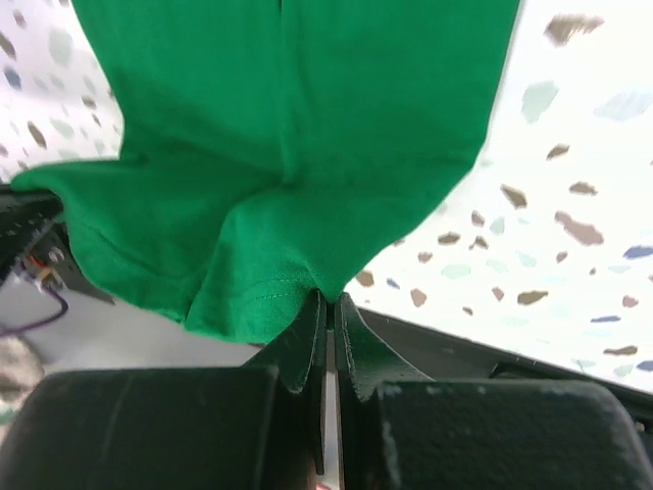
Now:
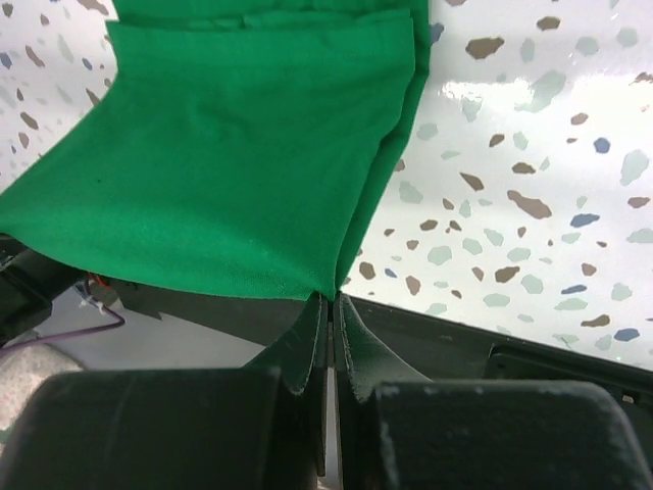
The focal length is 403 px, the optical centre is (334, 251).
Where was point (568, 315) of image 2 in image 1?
[592, 342]
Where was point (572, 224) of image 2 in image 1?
[626, 254]
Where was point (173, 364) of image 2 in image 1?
[130, 347]
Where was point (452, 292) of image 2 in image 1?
[463, 308]
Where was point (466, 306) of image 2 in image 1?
[476, 323]
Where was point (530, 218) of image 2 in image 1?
[575, 244]
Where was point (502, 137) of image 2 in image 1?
[565, 150]
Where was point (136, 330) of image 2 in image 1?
[84, 311]
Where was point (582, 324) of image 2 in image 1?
[604, 351]
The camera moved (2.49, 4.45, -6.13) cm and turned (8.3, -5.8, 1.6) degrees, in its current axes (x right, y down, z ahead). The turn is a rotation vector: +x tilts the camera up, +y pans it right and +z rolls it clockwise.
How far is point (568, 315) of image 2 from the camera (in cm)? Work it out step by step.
Same point in image 1: (592, 342)
Lens distortion: small
Corrected for the turn = (592, 342) rotated by (-8.3, 5.8, -1.6) degrees = (671, 407)
Parallax in x = 671 - 568 = 103 px
Pixels from centre = 671 - 334 = 337 px
Depth = (focal length * move right - pixels from centre * move ahead) / parallax = (403 * 2.49 - 337 * (-6.13)) / 103 = (1003.47 - (-2065.81)) / 103 = 3069.28 / 103 = 29.8 cm
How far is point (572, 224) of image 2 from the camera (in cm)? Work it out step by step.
Same point in image 1: (626, 254)
Lens distortion: small
Corrected for the turn = (626, 254) rotated by (-8.3, 5.8, -1.6) degrees = (698, 306)
Parallax in x = 698 - 572 = 126 px
Pixels from centre = 698 - 334 = 364 px
Depth = (focal length * move right - pixels from centre * move ahead) / parallax = (403 * 2.49 - 364 * (-6.13)) / 126 = (1003.47 - (-2231.32)) / 126 = 3234.79 / 126 = 25.7 cm
